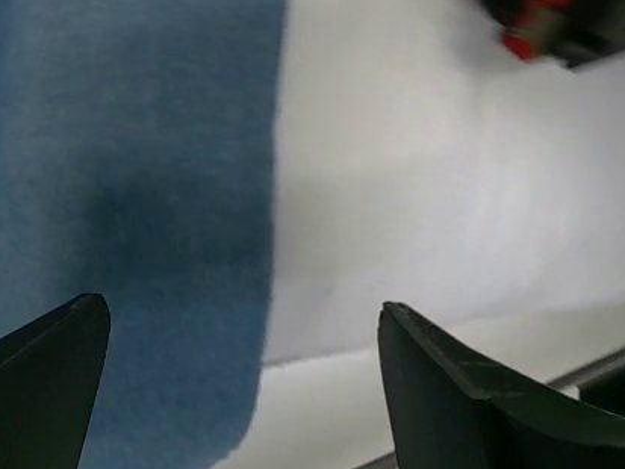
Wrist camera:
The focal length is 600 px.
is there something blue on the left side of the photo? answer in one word yes
What's the distance to the spot at column 68, row 103 from the camera position? Answer in meters. 0.175
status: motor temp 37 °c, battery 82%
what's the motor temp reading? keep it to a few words 37 °c
Tell me how far into the scene the spot at column 460, row 211 sits, measured from the camera. Answer in meters. 0.213
Please compute the straight-line distance between the surface at column 88, row 20 and the spot at column 68, row 103. Answer in meters. 0.025
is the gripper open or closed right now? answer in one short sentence the gripper is open.
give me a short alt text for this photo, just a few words gripper over blue fabric on a white surface
